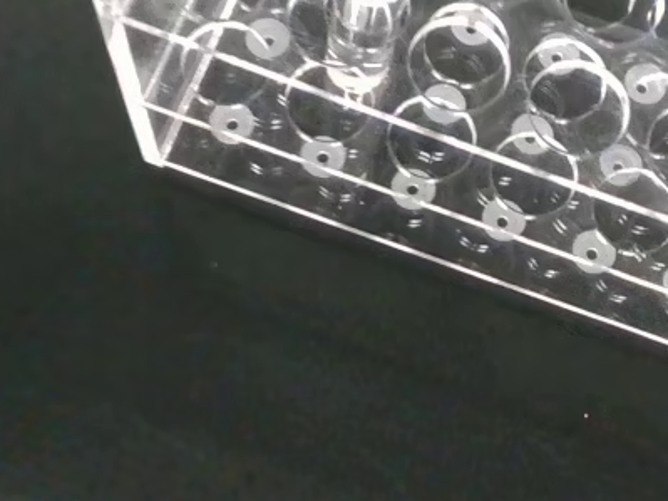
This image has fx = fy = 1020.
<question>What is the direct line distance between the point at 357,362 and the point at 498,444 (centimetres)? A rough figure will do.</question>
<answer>roughly 4 cm</answer>
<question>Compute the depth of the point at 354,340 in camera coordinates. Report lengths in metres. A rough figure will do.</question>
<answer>roughly 0.25 m</answer>
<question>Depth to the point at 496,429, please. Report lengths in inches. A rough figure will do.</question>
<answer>roughly 10 in</answer>
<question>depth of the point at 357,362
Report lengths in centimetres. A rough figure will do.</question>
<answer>roughly 24 cm</answer>
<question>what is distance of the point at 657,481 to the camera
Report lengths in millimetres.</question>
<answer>roughly 240 mm</answer>
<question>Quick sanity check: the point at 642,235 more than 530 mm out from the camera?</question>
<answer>no</answer>
